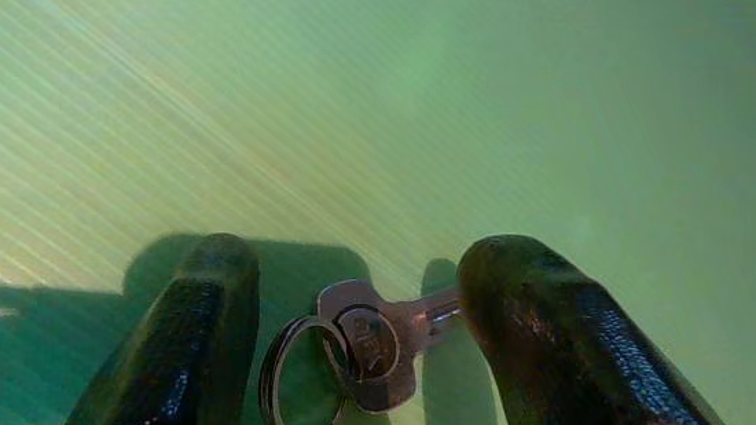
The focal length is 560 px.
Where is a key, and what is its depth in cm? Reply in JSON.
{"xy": [385, 333], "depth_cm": 11.3}
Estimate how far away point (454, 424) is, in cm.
12.0
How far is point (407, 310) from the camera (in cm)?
11.8
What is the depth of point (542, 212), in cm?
14.7
